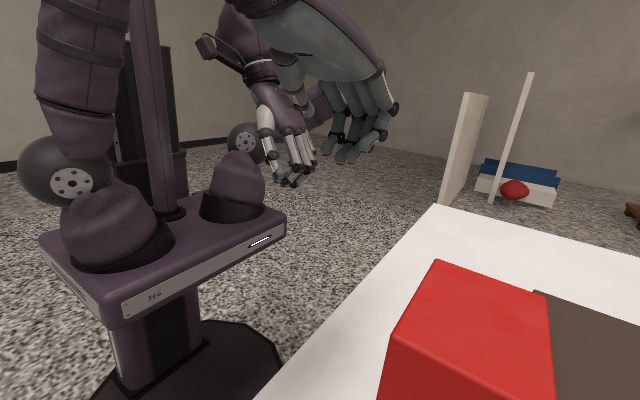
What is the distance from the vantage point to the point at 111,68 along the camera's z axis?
0.415m

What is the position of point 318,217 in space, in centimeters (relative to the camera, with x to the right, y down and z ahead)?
(-1.5, 17.1, 282.1)

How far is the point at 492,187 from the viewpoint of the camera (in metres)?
3.534

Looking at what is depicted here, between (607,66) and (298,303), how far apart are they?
5832mm

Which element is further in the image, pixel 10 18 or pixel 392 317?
pixel 10 18

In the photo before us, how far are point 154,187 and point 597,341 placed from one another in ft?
2.524

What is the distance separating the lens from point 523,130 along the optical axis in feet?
16.890

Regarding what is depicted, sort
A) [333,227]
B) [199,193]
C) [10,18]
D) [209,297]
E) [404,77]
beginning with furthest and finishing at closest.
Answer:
[404,77] → [10,18] → [333,227] → [209,297] → [199,193]

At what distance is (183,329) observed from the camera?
0.977 meters

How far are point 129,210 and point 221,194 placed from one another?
0.769 feet

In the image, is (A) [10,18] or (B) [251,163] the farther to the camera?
(A) [10,18]

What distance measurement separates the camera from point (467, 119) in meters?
2.734

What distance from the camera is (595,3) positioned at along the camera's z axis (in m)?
4.273

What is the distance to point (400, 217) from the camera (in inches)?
117.28

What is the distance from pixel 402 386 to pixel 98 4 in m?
0.543

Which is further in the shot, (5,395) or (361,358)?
(5,395)

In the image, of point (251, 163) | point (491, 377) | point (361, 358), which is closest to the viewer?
point (491, 377)

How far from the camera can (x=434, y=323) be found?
243mm

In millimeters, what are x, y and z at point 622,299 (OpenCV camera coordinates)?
(577, 190, 552)

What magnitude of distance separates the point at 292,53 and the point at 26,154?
0.450m

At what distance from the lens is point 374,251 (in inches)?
90.93

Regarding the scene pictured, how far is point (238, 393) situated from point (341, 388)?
2.497ft

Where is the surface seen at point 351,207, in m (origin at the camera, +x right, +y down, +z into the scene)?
(0.340, 0.081, 3.125)
